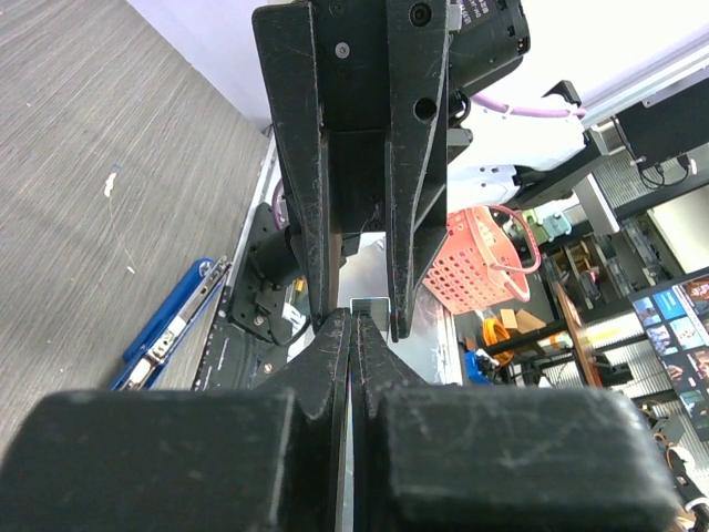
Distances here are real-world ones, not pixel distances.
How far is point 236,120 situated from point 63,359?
17.19 inches

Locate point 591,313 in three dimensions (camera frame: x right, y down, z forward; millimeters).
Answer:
(1854, 357, 3396)

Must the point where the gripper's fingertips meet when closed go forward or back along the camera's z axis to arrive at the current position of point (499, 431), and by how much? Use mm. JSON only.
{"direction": "back", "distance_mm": 117}

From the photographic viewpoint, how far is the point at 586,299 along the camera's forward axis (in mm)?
4113

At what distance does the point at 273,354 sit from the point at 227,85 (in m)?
0.43

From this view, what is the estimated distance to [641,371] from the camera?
2.98 metres

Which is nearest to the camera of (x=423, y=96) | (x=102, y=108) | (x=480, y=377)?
(x=423, y=96)

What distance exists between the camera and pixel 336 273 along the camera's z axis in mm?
167

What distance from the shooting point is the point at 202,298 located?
425mm

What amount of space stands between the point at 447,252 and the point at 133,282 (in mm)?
604

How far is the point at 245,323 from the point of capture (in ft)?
1.59

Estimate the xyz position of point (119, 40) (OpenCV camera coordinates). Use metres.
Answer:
(-0.285, -0.274, 0.519)

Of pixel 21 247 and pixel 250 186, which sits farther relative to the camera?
pixel 250 186

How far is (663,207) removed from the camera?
4228 millimetres

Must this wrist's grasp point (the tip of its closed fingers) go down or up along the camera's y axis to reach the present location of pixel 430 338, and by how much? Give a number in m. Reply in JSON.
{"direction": "down", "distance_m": 0.126}

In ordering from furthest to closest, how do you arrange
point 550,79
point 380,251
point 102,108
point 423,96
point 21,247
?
point 380,251 > point 550,79 > point 102,108 > point 21,247 > point 423,96

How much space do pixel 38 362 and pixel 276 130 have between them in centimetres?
28.0

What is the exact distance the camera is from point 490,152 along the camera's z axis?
0.40 metres

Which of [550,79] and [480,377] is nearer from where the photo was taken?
[550,79]

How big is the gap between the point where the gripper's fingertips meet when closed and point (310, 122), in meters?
0.07

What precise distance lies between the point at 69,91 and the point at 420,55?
0.43 metres

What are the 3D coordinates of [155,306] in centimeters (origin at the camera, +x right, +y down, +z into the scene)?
(-19.0, 3.7, 41.2)

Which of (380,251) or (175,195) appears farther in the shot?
(380,251)

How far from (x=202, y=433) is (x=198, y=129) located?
604 millimetres

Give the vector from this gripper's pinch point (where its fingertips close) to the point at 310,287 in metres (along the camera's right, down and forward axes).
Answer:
(-0.013, -0.010, 0.000)

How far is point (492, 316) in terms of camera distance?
3.87 metres

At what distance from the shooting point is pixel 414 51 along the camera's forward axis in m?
0.15
